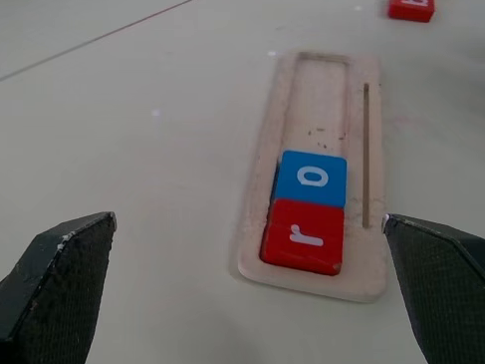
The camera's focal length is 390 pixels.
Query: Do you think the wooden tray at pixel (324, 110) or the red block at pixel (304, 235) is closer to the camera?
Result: The red block
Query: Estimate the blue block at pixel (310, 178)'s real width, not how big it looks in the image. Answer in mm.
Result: Approximately 30 millimeters
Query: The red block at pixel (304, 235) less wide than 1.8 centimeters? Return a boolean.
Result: False
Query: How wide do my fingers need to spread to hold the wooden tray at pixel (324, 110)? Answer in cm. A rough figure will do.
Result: Approximately 6 centimeters
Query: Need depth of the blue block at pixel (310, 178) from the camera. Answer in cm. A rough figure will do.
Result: Approximately 18 centimeters
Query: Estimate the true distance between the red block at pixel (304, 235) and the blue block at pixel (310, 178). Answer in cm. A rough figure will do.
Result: Approximately 3 centimeters
